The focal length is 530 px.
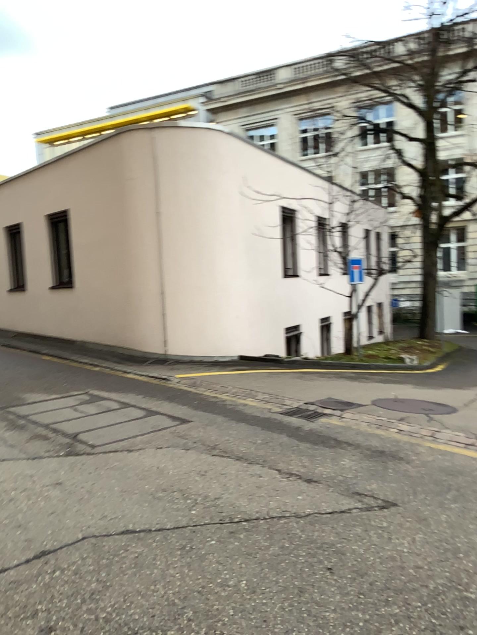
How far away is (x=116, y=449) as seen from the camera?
16.0 feet

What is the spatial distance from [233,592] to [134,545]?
28.7 inches

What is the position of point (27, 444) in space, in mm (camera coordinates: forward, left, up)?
(4988, 1992, -1268)

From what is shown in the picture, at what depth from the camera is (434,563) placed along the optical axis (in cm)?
283

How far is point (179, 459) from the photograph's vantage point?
4.55 meters

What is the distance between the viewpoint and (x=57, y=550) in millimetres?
2988

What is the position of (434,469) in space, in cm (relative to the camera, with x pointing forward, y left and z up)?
(425, -159, -128)

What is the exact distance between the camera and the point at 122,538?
313cm

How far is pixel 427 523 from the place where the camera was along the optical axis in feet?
10.7

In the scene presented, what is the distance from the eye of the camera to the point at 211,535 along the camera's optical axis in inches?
125

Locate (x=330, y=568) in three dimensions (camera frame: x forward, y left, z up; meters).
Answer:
(2.80, -0.49, -1.37)

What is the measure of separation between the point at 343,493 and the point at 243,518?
81cm

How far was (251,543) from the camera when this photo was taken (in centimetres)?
307

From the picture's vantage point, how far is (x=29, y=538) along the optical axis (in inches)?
124
